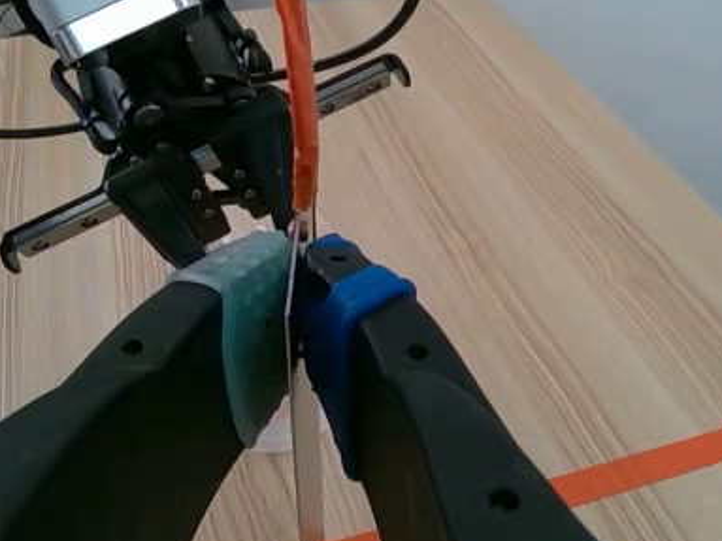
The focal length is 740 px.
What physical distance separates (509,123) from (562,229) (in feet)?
0.509

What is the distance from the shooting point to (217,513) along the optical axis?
0.403m

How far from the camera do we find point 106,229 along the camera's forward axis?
1.885 feet

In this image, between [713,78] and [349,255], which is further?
[713,78]

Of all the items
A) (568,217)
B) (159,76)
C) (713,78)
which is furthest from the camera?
(713,78)

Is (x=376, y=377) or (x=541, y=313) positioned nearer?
(x=376, y=377)

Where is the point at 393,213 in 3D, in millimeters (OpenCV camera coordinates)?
(26, -45, 590)

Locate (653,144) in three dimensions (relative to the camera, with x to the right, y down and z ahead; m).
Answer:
(0.438, -0.190, 1.094)

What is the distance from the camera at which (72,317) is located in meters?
0.508

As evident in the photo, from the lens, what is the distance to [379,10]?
34.15 inches

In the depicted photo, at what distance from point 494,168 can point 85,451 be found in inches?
23.21

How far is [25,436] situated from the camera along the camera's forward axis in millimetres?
72

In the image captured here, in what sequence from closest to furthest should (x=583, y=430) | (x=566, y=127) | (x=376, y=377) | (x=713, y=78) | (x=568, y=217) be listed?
(x=376, y=377), (x=583, y=430), (x=568, y=217), (x=566, y=127), (x=713, y=78)

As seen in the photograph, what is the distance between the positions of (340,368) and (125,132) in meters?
0.187

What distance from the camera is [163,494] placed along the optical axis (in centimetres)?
8.9

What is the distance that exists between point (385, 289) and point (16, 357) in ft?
1.467

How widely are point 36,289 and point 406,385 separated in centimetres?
50.3

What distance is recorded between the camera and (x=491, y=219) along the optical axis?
0.587 metres

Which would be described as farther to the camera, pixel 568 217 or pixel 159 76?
pixel 568 217

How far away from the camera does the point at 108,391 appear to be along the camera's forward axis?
3.10 inches

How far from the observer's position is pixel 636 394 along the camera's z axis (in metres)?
0.462

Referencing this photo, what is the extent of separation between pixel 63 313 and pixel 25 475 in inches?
18.75

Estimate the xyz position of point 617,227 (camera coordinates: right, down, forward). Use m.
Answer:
(0.202, -0.034, 0.579)
